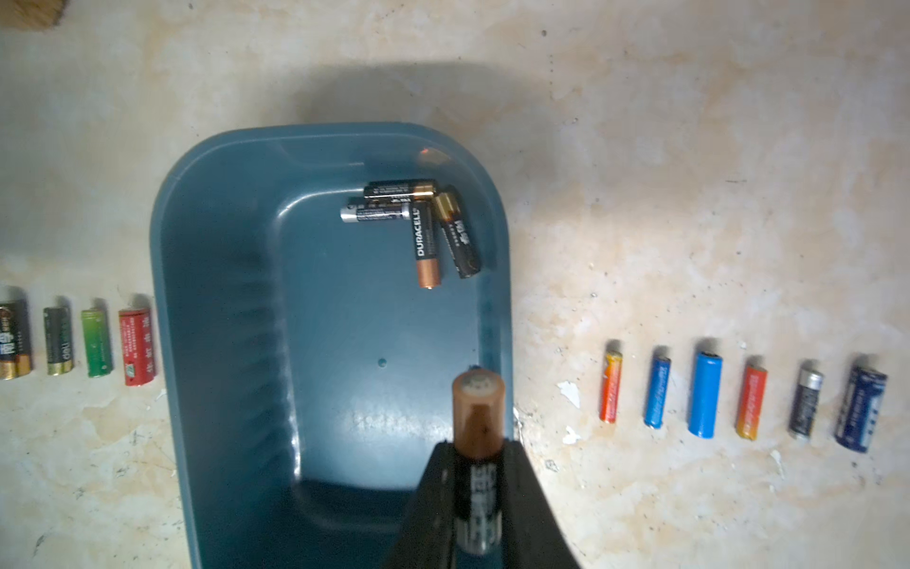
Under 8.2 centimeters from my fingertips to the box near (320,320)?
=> no
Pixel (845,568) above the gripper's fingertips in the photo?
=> no
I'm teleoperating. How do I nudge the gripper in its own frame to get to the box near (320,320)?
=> left 9.6 centimeters, down 2.9 centimeters, forward 11.4 centimeters
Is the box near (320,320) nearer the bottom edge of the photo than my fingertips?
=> no
